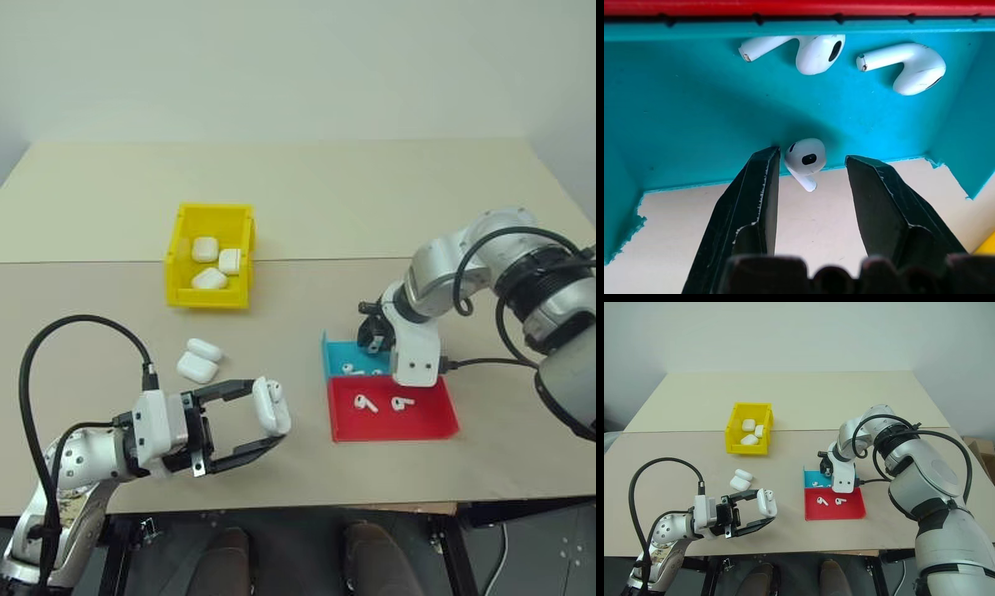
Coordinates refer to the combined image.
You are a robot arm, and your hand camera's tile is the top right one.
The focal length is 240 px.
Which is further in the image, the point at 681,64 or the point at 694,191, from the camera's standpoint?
the point at 694,191

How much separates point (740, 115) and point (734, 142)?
0.49 inches

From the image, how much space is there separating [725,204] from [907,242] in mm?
48

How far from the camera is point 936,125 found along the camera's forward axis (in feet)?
0.378

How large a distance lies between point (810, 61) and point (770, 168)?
3.5 centimetres

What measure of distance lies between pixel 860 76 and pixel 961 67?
0.043m

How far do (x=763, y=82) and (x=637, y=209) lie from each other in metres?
0.075

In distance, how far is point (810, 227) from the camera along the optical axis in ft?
0.426

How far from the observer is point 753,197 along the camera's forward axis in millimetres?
65

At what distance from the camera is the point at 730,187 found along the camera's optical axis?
69 mm

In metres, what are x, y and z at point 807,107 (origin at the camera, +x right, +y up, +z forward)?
(0.004, 0.015, 0.093)

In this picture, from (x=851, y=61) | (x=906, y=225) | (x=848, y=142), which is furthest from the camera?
(x=848, y=142)

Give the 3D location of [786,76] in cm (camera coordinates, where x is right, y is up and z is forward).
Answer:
(-0.3, 2.4, 8.3)

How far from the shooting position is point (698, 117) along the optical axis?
0.085 meters

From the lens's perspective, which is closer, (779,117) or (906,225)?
(906,225)

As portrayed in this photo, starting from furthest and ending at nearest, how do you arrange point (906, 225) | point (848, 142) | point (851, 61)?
point (848, 142), point (851, 61), point (906, 225)

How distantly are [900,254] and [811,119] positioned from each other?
5.6cm

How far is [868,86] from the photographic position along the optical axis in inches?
3.65

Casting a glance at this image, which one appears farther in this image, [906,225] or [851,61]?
[851,61]

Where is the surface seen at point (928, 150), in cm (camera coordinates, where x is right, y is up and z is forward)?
(6.9, -0.2, 12.6)

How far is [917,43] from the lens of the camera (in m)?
0.081

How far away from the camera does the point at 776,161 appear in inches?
3.50

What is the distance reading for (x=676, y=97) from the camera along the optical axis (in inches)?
3.10
